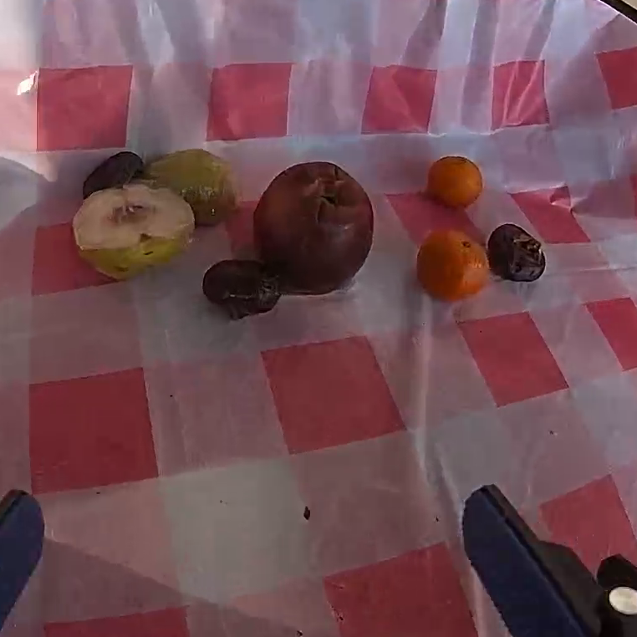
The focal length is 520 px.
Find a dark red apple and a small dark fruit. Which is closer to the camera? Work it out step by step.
Dark red apple: pixel (314, 217), depth ≈ 23.9 cm
Small dark fruit: pixel (119, 169), depth ≈ 27.9 cm
Depths: 23.9 < 27.9
Closer: dark red apple
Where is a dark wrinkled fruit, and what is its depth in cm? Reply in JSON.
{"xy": [514, 252], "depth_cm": 28.6}
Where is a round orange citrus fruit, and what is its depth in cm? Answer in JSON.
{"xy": [449, 262], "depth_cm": 26.2}
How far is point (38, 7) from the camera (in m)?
0.214
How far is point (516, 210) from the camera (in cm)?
34.4
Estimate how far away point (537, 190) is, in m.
0.354
